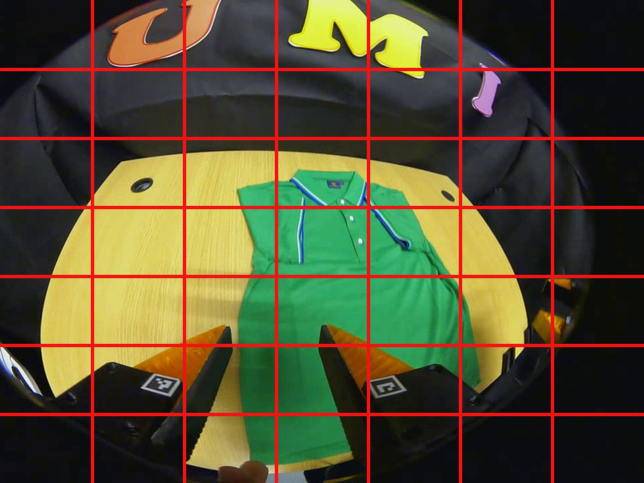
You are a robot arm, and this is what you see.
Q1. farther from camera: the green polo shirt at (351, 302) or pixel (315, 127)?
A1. Pixel (315, 127).

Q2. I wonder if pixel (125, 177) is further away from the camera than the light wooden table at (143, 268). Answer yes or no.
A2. Yes.

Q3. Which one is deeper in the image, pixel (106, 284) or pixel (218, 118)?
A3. Pixel (218, 118).

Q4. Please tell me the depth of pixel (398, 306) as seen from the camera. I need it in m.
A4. 0.282 metres.

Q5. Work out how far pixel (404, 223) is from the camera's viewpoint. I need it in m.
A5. 0.401 metres.

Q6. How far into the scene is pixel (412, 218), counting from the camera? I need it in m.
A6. 0.421 metres.

